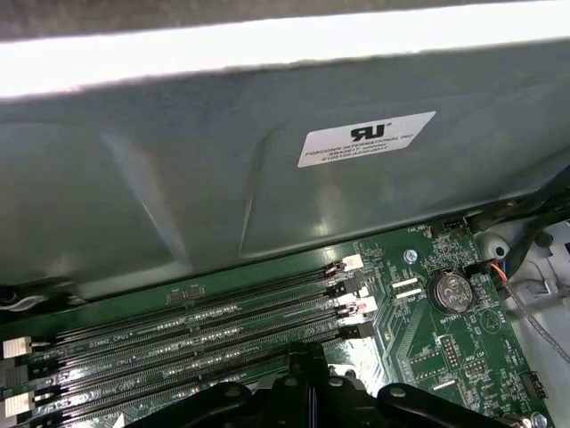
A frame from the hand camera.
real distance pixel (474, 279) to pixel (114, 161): 19.5 cm.
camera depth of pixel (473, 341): 18.3 cm.
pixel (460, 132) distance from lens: 8.9 cm.
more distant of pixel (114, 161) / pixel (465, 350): Pixel (465, 350).
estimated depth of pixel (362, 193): 11.8 cm.
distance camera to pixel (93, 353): 15.1 cm.
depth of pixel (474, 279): 19.5 cm.
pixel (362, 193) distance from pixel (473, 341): 12.1 cm.
